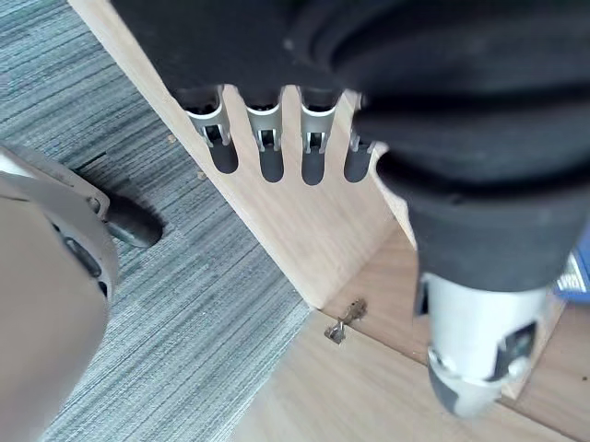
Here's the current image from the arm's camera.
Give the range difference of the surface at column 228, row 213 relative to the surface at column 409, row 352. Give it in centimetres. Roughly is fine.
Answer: 19 cm.
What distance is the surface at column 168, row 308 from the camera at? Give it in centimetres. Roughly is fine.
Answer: 55 cm.
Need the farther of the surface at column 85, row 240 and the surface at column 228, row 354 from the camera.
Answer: The surface at column 228, row 354.
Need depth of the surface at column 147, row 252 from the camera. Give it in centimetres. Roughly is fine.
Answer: 54 cm.
